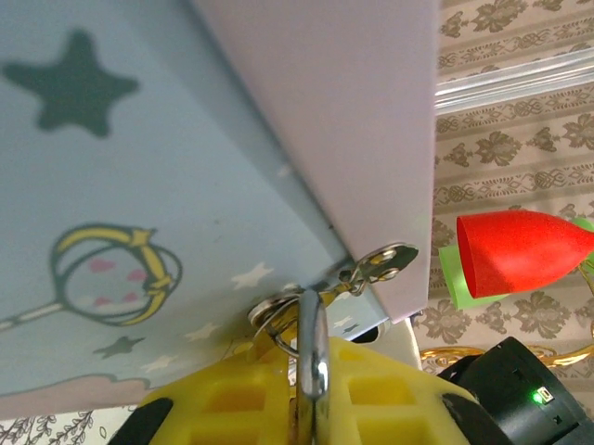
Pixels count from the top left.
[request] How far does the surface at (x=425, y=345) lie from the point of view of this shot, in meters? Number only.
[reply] 0.566
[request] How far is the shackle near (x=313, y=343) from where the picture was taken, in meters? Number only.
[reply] 0.066
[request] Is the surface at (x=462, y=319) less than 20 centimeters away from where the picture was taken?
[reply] No
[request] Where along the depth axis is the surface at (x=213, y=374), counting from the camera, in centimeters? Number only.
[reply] 7.2
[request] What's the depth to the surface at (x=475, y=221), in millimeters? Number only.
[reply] 342
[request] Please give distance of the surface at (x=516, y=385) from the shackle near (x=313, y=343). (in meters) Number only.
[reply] 0.199
